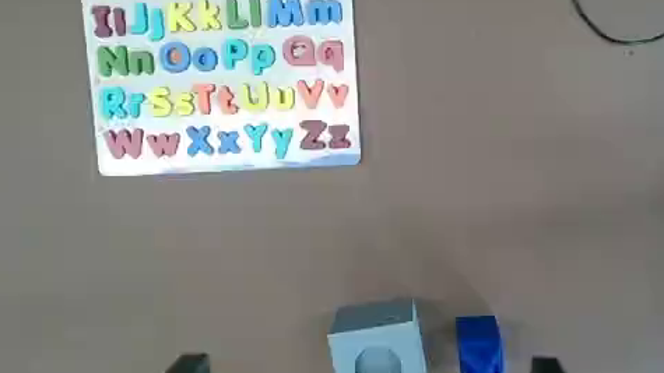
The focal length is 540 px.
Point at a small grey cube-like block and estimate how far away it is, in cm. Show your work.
Position in the image: (376, 348)
Opposite edges: (333, 362), (423, 350)
Apparent size = √((423 − 333)² + (362 − 350)²) = 91 px
True size ≈ 9.5 cm
Distance from the camera = focal length × true size / apparent size = 540 × 9.5 / 91 = 56.4 cm
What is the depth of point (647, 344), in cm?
63.5
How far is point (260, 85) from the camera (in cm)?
60.5
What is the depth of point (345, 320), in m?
0.594
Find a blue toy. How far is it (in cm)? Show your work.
Position in the image: (478, 338)
Opposite edges: (459, 351), (501, 347)
Apparent size = √((501 − 459)² + (351 − 347)²) = 42 px
True size ≈ 4.3 cm
Distance from the camera = focal length × true size / apparent size = 540 × 4.3 / 42 = 55.3 cm
